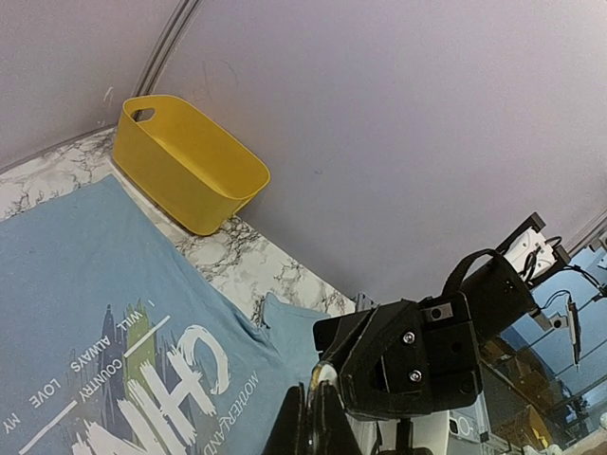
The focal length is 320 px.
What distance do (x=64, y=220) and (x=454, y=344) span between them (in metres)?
0.521

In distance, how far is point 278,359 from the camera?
0.487 metres

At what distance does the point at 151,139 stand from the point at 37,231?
0.241 m

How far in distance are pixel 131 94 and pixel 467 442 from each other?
117.8 cm

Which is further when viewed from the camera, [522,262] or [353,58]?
[353,58]

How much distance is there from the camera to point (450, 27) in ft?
1.569

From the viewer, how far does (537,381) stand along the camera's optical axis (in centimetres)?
273.3

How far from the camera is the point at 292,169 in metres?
0.681

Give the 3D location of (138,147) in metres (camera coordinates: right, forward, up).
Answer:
(-0.302, 0.498, 0.153)

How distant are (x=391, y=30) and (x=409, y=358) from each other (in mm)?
581

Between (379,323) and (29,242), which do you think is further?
(29,242)

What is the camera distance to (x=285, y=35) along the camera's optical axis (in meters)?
0.551

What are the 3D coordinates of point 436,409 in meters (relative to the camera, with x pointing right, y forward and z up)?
(0.070, 0.149, -0.097)

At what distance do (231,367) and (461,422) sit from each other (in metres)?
0.627

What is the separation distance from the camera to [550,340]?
2564mm

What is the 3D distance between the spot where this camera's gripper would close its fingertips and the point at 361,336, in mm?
49

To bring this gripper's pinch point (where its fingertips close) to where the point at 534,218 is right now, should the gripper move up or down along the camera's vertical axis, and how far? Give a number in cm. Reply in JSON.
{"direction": "up", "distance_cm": 7.5}

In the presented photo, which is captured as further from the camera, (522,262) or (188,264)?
(188,264)

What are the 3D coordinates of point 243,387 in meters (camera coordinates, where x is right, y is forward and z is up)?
(-0.095, 0.417, -0.219)

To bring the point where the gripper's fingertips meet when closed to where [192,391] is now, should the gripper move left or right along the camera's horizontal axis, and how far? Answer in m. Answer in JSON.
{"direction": "left", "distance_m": 0.154}

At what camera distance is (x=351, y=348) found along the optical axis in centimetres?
13.9

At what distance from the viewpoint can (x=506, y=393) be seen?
102.50 inches

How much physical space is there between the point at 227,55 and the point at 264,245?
42.0 cm

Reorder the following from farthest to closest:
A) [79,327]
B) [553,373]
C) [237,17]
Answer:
[553,373] > [237,17] > [79,327]

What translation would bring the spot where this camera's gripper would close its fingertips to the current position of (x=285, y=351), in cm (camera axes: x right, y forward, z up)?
(-4.0, 41.8, -14.3)

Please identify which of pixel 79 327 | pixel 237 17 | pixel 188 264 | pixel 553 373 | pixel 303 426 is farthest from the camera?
pixel 553 373

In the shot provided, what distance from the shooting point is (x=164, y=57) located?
59.7 cm
